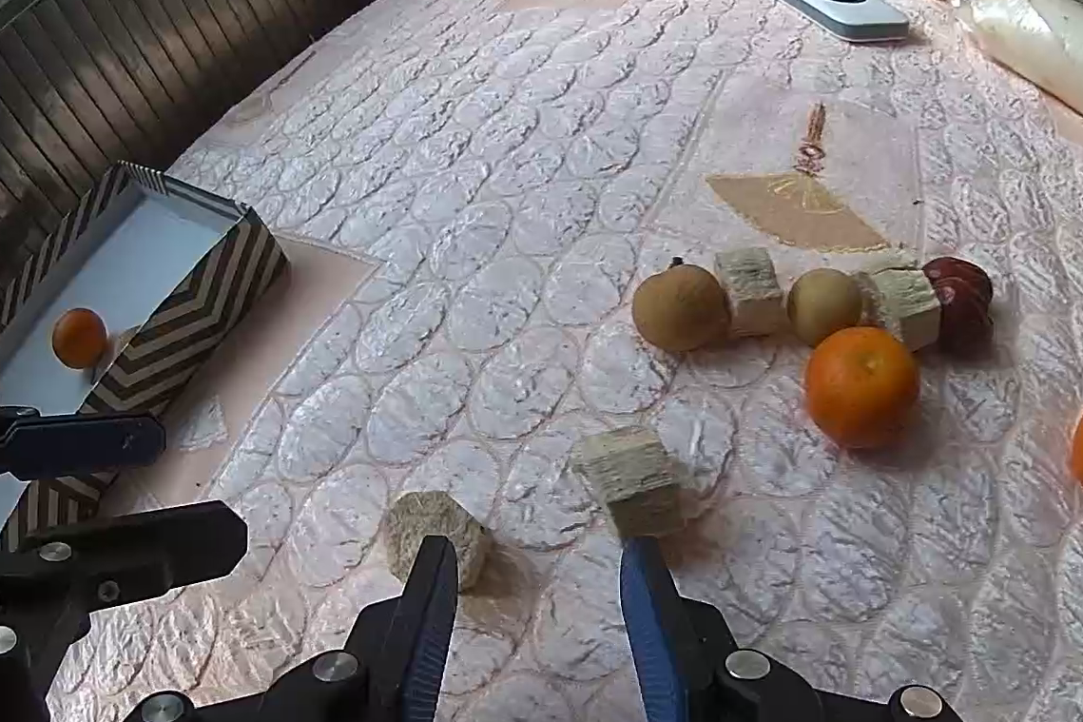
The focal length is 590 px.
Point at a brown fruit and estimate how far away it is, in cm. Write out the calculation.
Pixel: (679, 307)
Edge pixels: (642, 338), (721, 287)
Apparent size = √((721 - 642)² + (338 - 287)²) = 94 px
Physical size ≈ 2.9 cm
Depth = focal length × physical size / apparent size = 590 × 2.9 / 94 = 18.2 cm
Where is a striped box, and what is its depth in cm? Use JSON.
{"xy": [197, 302], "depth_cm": 21.6}
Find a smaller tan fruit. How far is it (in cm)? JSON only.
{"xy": [824, 305], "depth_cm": 15.7}
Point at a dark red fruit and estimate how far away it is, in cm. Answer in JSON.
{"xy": [962, 293], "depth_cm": 14.2}
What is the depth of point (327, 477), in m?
0.19
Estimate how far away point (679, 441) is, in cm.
16.6
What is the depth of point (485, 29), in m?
0.34
